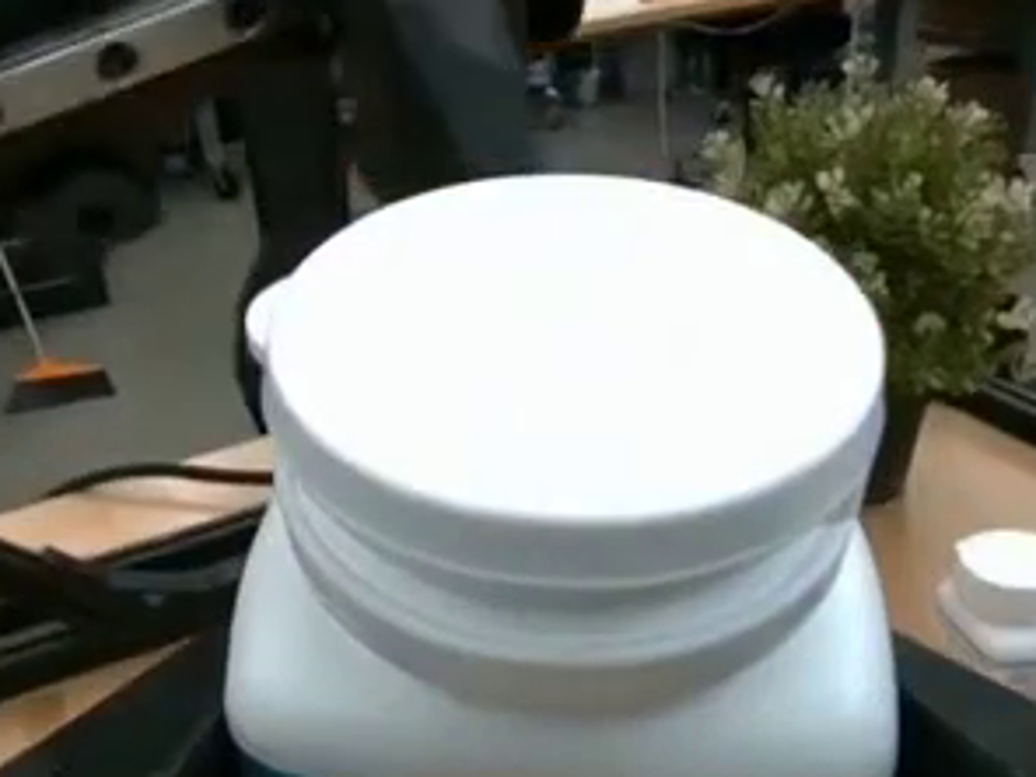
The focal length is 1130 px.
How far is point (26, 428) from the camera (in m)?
2.679
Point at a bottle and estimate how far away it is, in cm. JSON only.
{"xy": [565, 659], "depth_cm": 6.4}
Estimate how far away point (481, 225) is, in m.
0.077
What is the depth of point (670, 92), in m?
3.390
